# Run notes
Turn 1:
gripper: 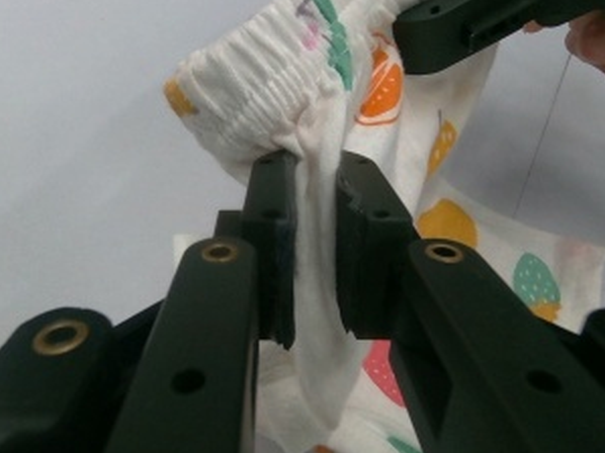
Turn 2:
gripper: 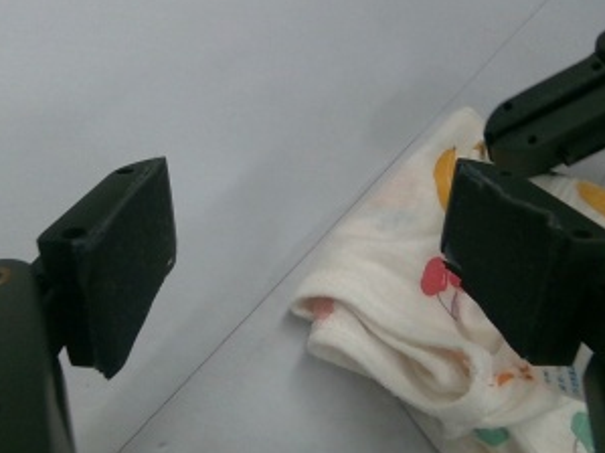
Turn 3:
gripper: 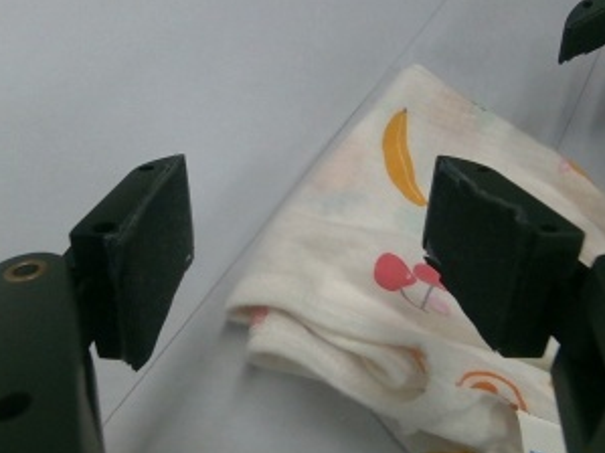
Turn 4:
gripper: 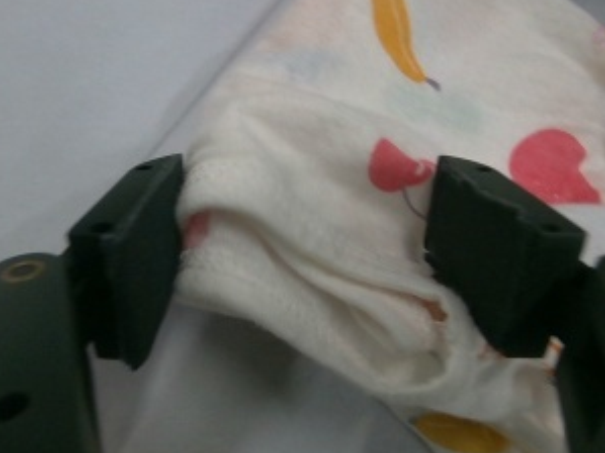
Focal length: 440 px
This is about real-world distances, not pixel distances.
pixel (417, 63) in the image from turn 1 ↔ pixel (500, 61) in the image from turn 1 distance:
19.6 cm
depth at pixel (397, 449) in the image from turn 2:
15.5 cm
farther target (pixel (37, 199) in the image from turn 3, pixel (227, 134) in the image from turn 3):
Pixel (227, 134) in the image from turn 3
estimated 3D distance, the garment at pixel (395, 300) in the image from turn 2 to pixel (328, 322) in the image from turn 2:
2.7 cm
